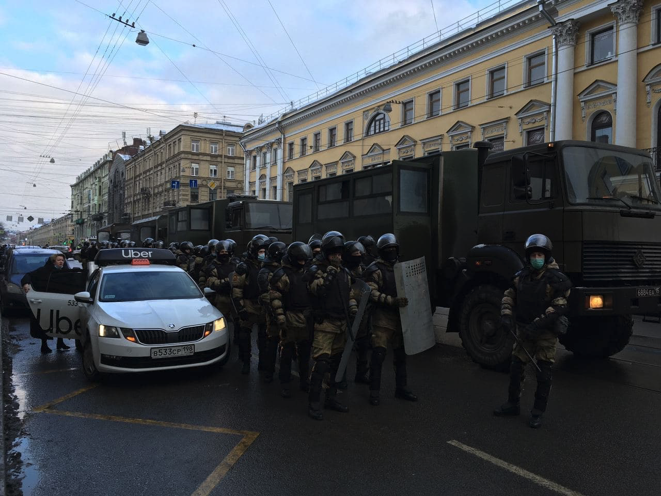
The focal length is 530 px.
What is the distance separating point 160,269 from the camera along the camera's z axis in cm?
787

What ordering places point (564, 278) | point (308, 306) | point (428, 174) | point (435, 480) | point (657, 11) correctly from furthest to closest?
point (657, 11) → point (428, 174) → point (308, 306) → point (564, 278) → point (435, 480)

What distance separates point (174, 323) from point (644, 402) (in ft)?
17.4

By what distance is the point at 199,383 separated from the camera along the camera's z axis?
6.38 m

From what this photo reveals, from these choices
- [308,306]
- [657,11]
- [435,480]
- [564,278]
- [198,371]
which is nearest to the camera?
[435,480]

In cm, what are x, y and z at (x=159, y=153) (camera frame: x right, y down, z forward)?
(-2159, -1188, 6656)

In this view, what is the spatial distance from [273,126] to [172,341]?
37.4 m

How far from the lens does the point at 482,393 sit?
19.4 feet

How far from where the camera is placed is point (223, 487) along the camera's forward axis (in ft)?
11.9

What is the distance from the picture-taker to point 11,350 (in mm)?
8523

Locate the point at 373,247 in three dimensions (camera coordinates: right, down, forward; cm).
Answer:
(69, 0, 848)

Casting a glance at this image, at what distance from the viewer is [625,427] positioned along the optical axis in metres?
4.86

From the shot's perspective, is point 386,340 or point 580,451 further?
point 386,340

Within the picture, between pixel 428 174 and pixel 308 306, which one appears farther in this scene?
pixel 428 174

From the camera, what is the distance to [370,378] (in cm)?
575

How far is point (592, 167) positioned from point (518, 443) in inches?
151

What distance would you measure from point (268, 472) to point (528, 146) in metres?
5.22

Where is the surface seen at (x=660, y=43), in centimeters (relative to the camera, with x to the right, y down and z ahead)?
(1091, -676, 1744)

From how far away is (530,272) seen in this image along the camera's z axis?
514cm

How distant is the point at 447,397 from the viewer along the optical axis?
5.77 meters

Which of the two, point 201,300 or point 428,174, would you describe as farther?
point 428,174

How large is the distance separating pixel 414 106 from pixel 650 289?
2304cm

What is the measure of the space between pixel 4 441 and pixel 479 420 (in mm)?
4195
